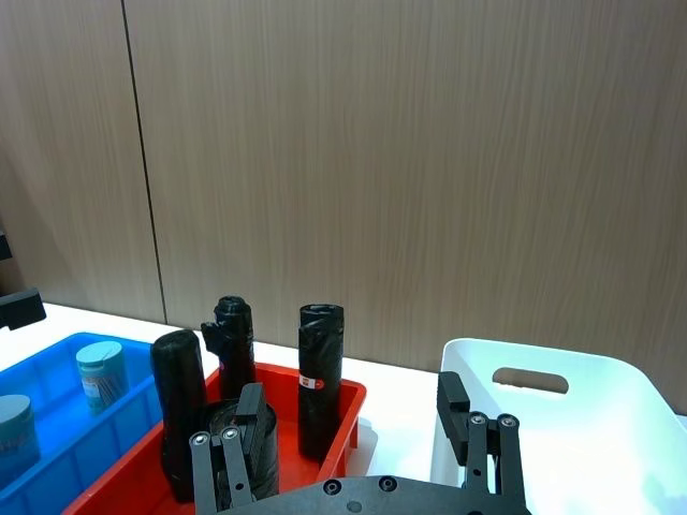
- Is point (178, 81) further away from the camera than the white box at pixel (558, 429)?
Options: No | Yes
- Yes
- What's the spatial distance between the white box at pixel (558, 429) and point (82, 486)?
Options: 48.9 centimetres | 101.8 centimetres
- 48.9 centimetres
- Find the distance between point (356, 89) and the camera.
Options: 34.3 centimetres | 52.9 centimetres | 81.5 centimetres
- 52.9 centimetres
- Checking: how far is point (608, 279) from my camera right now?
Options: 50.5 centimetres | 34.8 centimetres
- 50.5 centimetres
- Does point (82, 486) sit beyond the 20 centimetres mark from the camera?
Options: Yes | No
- Yes
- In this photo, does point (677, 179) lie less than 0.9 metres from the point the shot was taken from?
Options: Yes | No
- Yes
